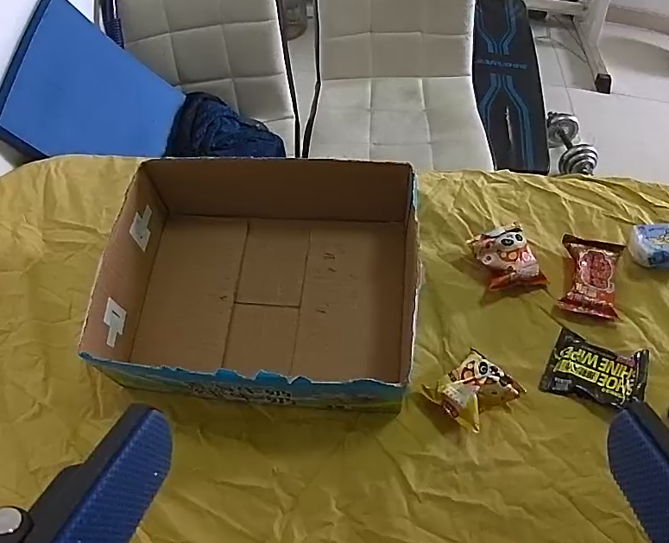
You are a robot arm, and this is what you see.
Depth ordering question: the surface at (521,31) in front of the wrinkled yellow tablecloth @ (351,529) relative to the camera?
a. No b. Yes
a
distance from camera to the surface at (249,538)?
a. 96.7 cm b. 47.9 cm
b
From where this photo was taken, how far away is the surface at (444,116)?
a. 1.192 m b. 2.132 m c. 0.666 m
a
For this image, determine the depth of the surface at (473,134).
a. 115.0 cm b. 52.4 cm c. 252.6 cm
a
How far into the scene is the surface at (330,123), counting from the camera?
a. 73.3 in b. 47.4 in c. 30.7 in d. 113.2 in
b
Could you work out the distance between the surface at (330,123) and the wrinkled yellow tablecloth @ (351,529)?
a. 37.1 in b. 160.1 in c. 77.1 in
a
